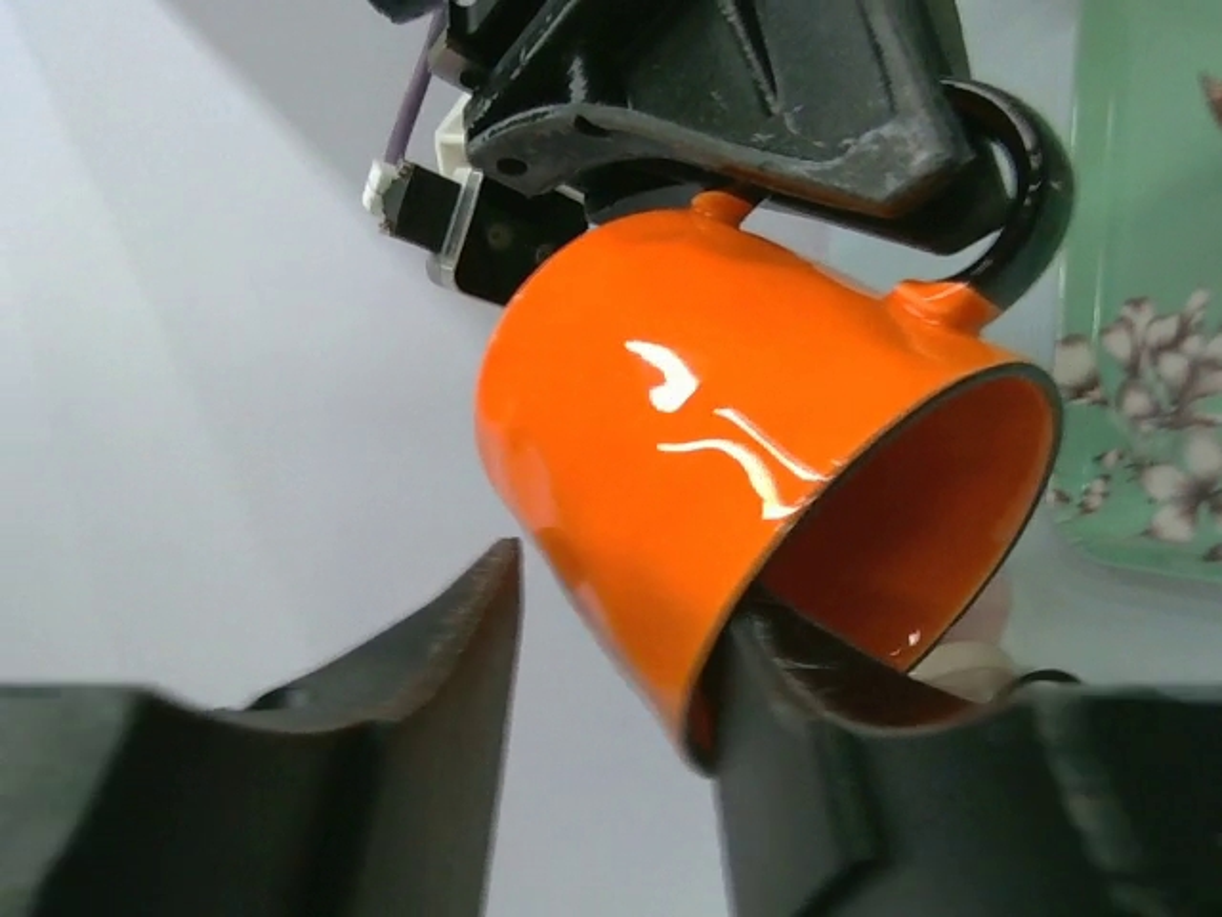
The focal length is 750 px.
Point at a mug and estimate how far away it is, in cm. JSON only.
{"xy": [711, 419], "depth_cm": 11.5}
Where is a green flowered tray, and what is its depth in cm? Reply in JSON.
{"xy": [1135, 495], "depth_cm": 36.6}
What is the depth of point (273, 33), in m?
0.67
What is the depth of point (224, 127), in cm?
65.7
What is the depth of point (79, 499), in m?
0.61
